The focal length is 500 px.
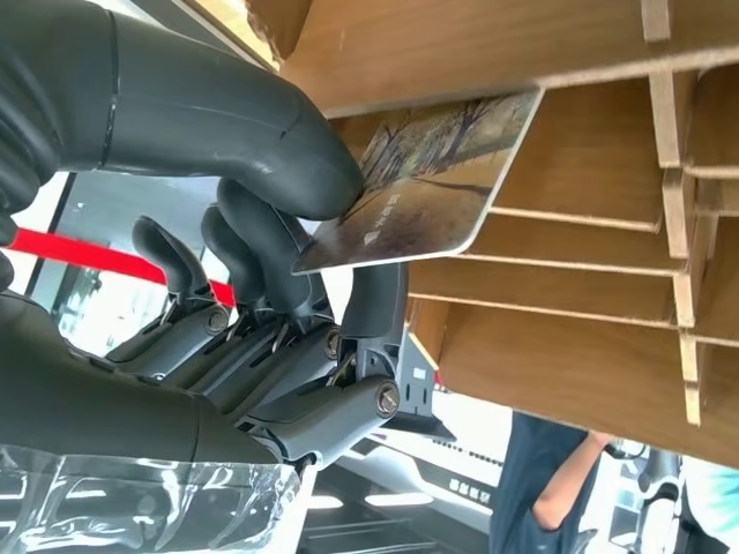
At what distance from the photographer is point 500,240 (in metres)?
0.14

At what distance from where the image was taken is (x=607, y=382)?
18.4cm

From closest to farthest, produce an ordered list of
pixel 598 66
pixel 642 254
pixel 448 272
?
pixel 598 66, pixel 642 254, pixel 448 272

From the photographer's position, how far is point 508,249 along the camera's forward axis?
0.452 feet

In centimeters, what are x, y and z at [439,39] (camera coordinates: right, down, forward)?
(1.6, -5.5, 11.5)

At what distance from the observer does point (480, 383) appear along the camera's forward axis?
0.21 meters

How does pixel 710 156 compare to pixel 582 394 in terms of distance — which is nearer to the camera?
pixel 710 156

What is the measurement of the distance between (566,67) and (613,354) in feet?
0.42

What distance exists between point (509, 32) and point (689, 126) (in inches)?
1.60

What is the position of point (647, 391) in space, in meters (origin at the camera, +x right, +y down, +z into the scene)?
(0.098, 0.040, 0.176)

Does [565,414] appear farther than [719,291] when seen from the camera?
Yes

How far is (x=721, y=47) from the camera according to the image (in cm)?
7.9

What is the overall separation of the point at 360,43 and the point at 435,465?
743.0 cm

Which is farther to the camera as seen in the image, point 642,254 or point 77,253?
point 77,253

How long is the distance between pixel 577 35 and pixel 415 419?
1460 mm

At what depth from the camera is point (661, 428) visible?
0.17 meters

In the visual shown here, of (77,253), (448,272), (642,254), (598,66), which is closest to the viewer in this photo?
(598,66)

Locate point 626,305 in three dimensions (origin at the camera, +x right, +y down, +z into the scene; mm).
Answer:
(71, 8, 140)

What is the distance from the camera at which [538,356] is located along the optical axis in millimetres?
201

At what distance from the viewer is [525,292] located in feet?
0.52

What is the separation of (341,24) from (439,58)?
41 mm

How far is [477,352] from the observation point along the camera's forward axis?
21.5cm

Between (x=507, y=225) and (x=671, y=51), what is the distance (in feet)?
0.21
